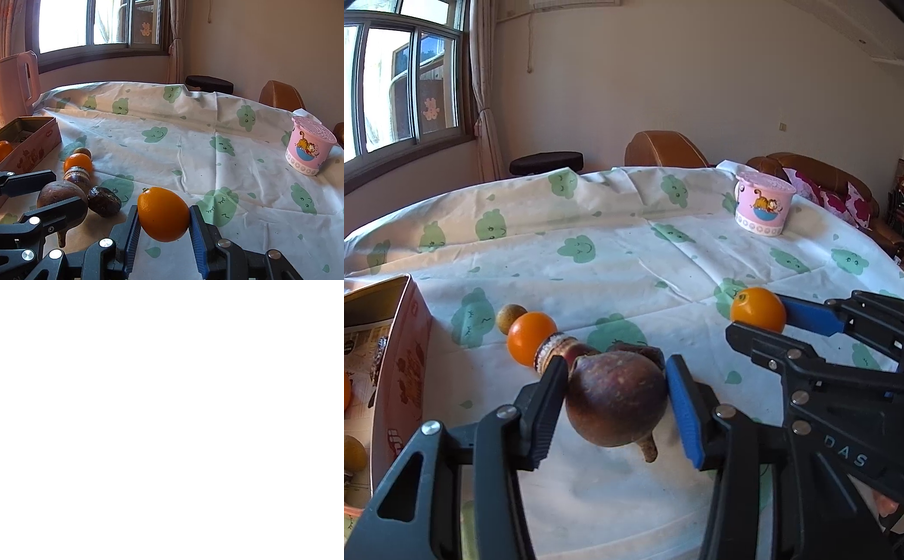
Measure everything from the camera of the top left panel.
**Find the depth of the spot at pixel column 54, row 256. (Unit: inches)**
It's 2.0 in away.

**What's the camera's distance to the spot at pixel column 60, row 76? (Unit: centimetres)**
Looks like 105.7 cm.

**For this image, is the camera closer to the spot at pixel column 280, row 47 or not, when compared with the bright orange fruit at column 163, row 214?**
Nope

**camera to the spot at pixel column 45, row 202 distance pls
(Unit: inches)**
The depth is 4.1 in.

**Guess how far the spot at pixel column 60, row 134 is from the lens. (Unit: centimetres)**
Its depth is about 27.6 cm.

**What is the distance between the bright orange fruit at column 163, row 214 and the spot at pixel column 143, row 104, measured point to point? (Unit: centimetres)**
Roughly 32.0 cm in a straight line.

